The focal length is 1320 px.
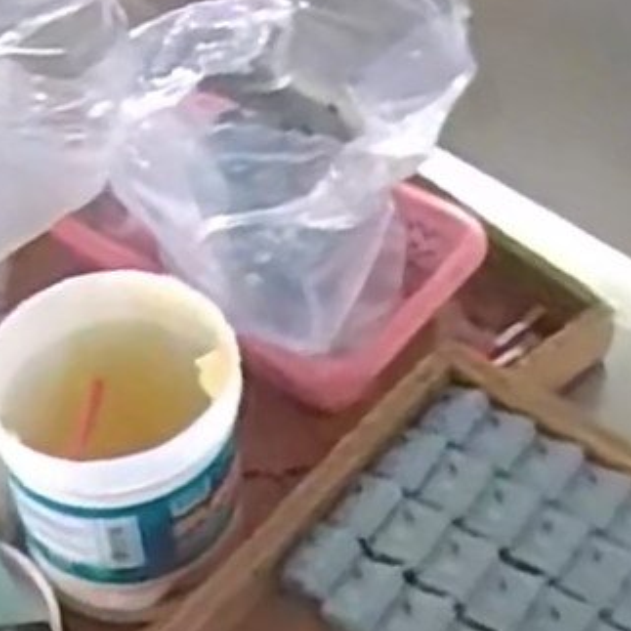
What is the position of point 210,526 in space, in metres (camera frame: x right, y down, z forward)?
(-0.052, 0.103, 0.649)

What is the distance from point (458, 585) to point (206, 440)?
0.409 feet

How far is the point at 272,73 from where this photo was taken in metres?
0.86

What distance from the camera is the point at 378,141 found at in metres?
0.69

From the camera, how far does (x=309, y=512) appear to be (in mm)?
588

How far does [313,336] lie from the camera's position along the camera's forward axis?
73.0 cm

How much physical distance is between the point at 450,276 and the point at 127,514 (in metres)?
0.25

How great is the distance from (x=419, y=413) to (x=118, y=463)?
5.55 inches

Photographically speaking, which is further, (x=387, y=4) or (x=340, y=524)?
(x=387, y=4)

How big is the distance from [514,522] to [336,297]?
0.630ft

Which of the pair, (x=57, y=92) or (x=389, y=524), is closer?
(x=389, y=524)

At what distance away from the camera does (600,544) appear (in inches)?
22.44

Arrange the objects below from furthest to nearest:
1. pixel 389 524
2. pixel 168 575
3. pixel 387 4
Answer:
1. pixel 387 4
2. pixel 168 575
3. pixel 389 524

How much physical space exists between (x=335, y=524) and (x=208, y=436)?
0.223ft

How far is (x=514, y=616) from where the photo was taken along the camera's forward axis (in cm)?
55.3

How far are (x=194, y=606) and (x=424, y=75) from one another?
32.1 cm

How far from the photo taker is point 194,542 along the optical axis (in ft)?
2.10

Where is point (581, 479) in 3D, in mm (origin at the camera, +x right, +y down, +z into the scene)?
(115, 71, 592)

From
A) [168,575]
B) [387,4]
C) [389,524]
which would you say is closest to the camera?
[389,524]

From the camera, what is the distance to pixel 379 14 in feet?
2.73

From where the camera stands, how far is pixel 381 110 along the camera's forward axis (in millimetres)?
711

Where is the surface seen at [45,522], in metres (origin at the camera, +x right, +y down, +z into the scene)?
(-0.128, 0.098, 0.623)
